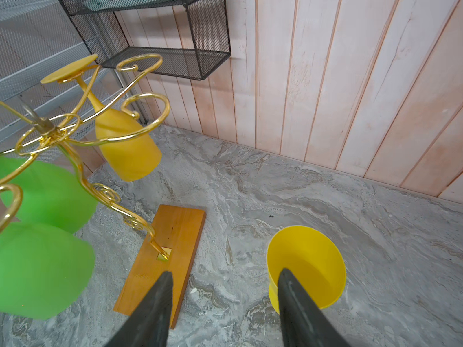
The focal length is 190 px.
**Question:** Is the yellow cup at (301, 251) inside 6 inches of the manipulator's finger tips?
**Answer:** No.

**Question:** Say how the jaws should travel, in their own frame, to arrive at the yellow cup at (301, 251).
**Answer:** Right: 4.2 inches, down: 4.8 inches and forward: 5.2 inches.

